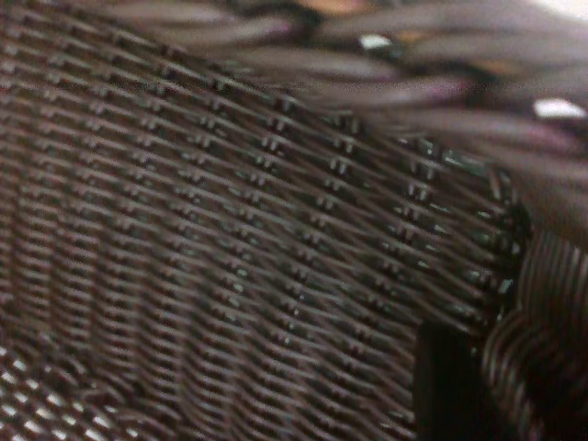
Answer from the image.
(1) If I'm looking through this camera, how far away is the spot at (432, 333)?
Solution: around 11.8 cm
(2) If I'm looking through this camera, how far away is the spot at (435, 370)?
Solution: around 10.3 cm
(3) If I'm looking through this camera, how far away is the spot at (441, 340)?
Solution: around 11.4 cm
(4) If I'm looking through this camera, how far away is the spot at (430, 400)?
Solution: around 9.6 cm
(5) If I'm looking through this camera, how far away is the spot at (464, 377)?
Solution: around 10.1 cm
